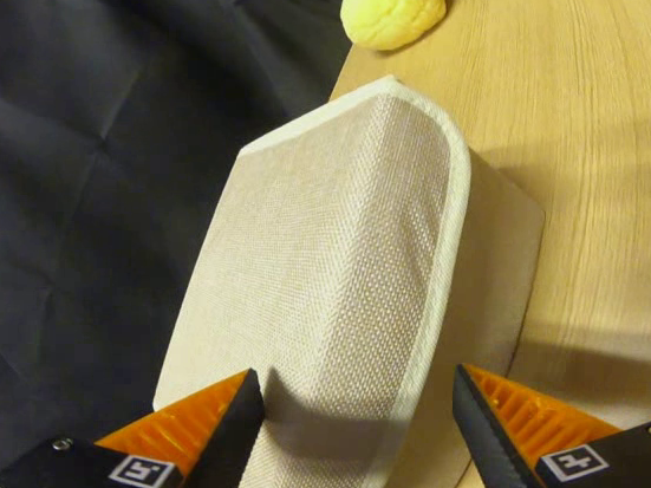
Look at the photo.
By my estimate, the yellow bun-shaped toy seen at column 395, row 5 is 420 mm from the camera.
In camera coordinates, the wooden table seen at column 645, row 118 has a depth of 216 mm.
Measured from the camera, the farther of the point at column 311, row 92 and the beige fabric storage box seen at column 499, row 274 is the point at column 311, row 92.
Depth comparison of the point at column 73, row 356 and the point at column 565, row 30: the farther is the point at column 73, row 356.
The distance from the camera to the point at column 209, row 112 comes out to 850 mm.
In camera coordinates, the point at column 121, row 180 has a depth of 755 mm.
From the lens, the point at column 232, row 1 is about 790 mm away.
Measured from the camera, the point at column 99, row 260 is 738 mm away.
